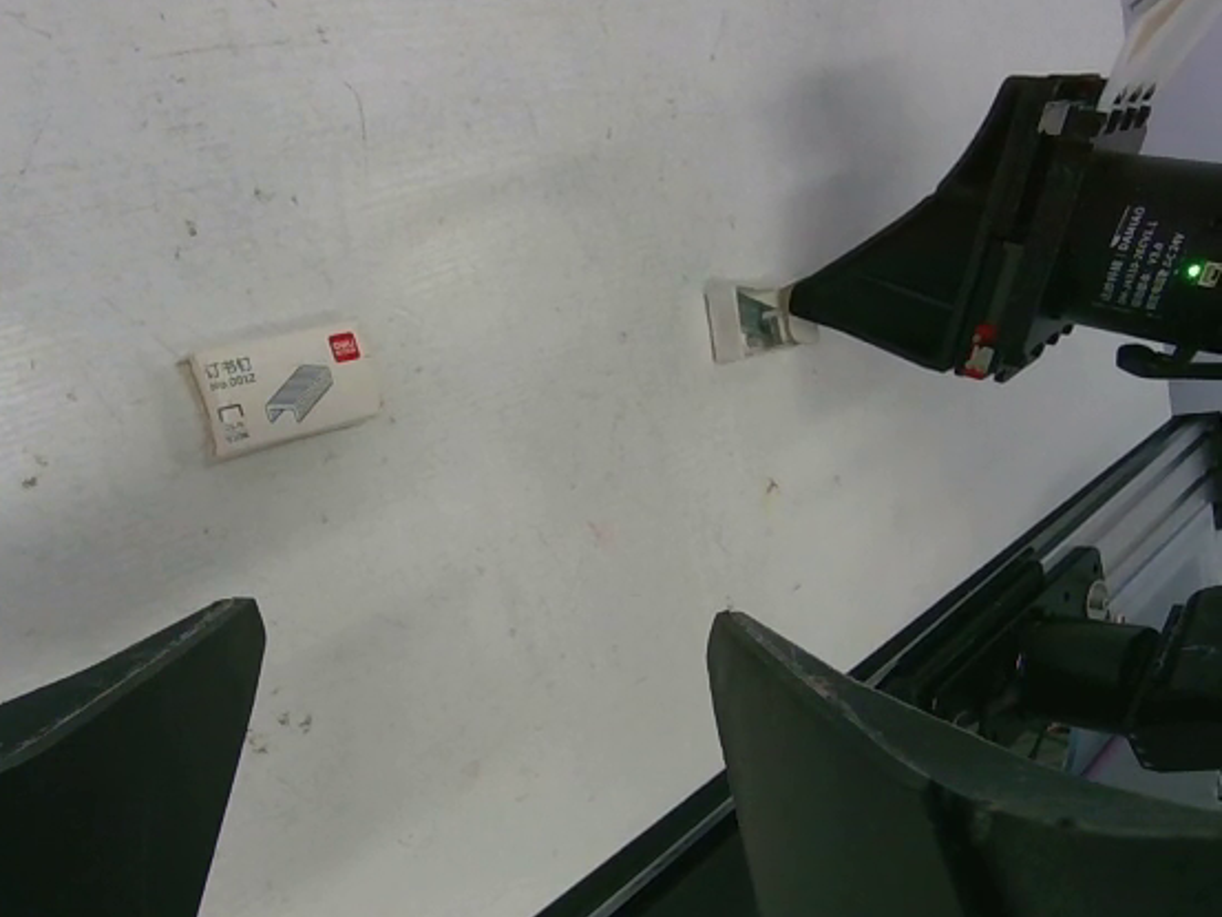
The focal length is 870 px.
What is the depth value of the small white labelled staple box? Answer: It's roughly 0.253 metres from the lens.
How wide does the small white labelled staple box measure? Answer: It measures about 0.029 metres.
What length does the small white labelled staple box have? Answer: Looks like 0.052 metres.
